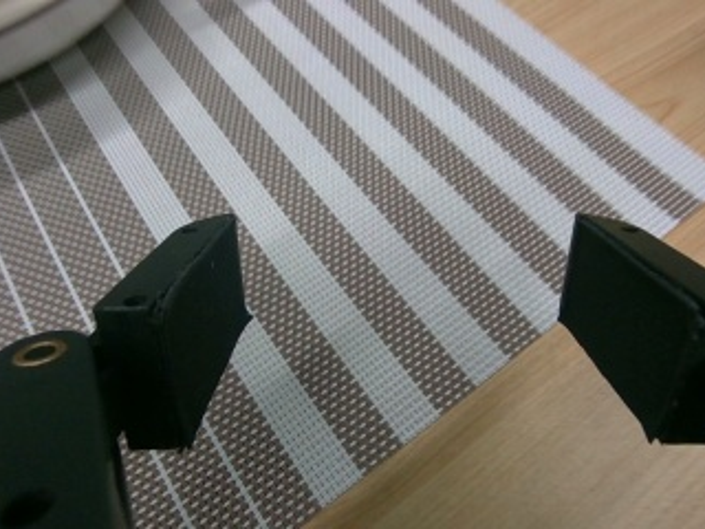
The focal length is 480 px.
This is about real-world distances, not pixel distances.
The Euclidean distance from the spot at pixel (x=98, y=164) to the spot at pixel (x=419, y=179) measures 99 millimetres.
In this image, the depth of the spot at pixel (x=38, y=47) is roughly 146 millimetres.
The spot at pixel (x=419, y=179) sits 145 millimetres from the camera.
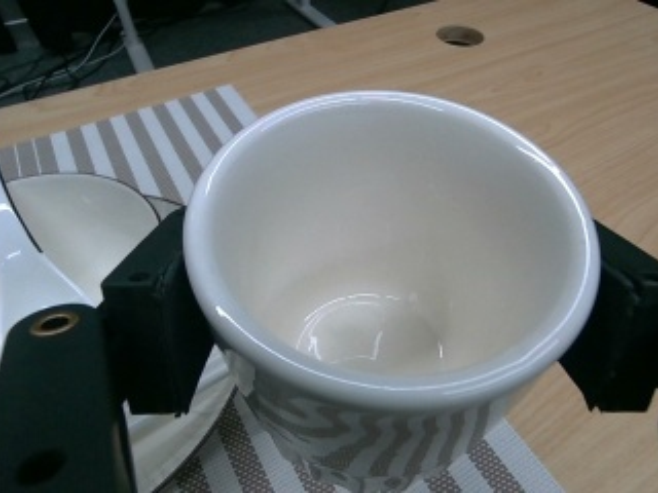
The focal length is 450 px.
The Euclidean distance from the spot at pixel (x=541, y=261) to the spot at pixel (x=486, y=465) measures 144 millimetres.
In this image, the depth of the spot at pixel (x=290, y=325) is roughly 123 millimetres.
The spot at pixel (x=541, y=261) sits 86 millimetres from the camera.
